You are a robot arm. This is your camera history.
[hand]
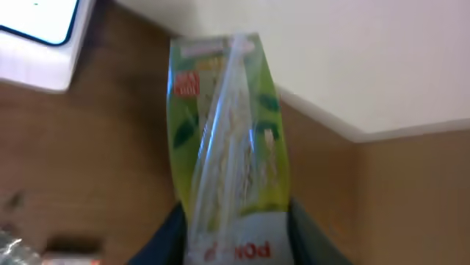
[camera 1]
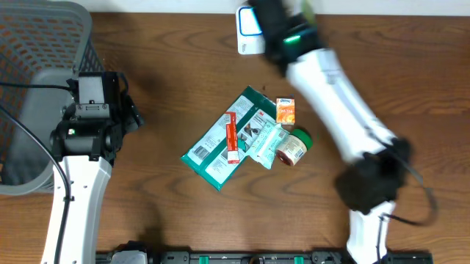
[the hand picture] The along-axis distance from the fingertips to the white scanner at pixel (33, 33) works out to 15.4 cm.
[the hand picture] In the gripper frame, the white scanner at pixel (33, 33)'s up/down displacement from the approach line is 6.3 cm up.
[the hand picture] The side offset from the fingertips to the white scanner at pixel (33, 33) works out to 17.9 cm left.
